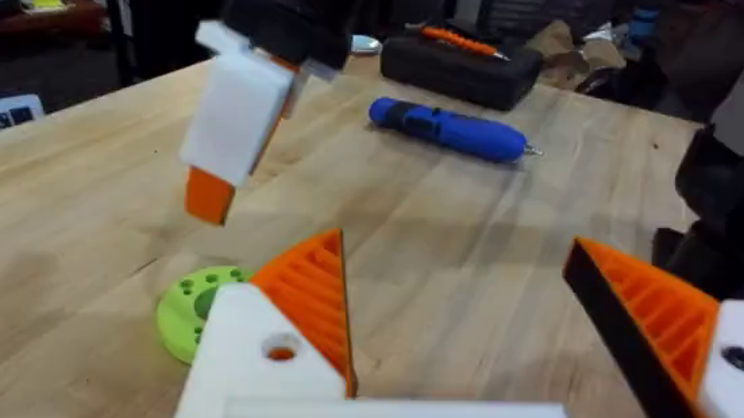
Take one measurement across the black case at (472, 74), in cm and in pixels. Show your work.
True size ≈ 24.6 cm
Edges: (381, 65), (533, 80)
Size in pixels = √((533 − 381)² + (80 − 65)²) = 153 px
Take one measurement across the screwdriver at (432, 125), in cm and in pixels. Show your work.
True size ≈ 23.3 cm
Edges: (370, 110), (542, 153)
Size in pixels = √((542 − 370)² + (153 − 110)²) = 177 px
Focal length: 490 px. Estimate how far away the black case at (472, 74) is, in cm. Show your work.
Depth = focal length × true size ÷ size in pixels = 490 × 24.6 ÷ 153 = 78.8 cm
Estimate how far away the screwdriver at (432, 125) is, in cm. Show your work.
Depth = focal length × true size ÷ size in pixels = 490 × 23.3 ÷ 177 = 64.5 cm
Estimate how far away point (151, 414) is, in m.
0.307
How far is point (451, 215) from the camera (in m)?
0.517
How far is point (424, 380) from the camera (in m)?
0.346
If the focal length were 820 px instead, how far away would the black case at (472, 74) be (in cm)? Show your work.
Depth = focal length × true size ÷ size in pixels = 820 × 24.6 ÷ 153 = 131.8 cm
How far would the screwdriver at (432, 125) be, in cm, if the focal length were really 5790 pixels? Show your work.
Depth = focal length × true size ÷ size in pixels = 5790 × 23.3 ÷ 177 = 762.2 cm
